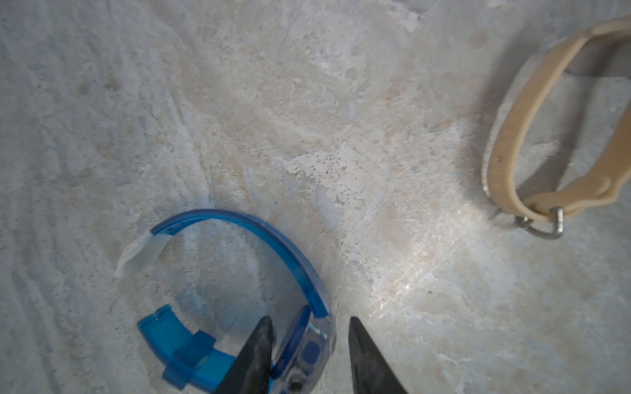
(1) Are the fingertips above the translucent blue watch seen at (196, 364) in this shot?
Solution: Yes.
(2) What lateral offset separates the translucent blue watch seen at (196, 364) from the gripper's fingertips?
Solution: 2.1 inches to the left.
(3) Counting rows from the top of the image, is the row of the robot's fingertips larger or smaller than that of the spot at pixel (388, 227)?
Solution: Larger.
